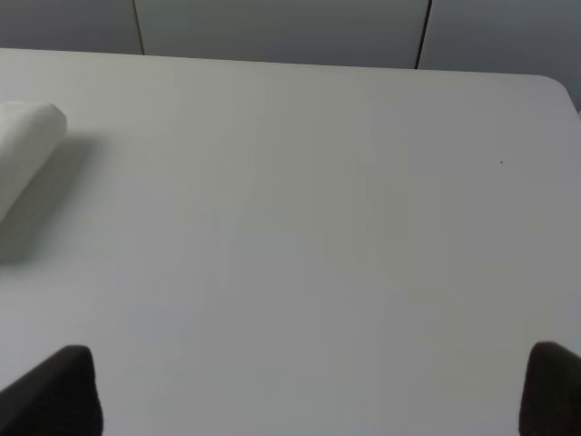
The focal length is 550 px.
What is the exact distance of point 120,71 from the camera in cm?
62.1

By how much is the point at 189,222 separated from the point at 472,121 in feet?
1.034

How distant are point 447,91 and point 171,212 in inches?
13.18

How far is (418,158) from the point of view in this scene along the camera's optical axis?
21.45 inches

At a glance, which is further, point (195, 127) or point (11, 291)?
point (195, 127)

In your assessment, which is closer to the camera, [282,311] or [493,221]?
[282,311]

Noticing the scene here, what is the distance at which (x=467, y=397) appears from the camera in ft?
1.275

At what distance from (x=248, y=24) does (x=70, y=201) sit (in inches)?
14.25

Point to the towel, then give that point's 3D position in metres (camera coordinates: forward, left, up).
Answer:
(26, 150), at (0.489, 0.232, 0.061)

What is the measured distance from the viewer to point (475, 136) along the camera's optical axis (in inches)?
22.34

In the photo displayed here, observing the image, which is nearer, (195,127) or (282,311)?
(282,311)

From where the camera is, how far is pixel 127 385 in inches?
15.02

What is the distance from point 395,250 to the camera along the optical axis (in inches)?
18.52

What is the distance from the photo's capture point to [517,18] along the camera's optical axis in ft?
2.300

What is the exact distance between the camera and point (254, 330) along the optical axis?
41.6 cm

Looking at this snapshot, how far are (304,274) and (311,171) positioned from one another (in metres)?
0.120

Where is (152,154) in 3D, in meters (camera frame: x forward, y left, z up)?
(0.532, 0.135, 0.062)

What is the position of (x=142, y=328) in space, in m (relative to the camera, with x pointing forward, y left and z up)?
(0.411, 0.111, -0.080)
